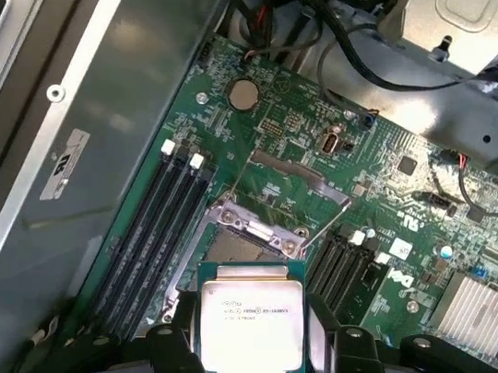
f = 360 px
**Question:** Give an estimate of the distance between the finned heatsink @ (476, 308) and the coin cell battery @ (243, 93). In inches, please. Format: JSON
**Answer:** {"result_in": 8.4}

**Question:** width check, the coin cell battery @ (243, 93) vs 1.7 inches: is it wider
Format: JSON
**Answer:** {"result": false}

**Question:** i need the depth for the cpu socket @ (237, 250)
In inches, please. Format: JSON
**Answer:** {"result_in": 9.7}

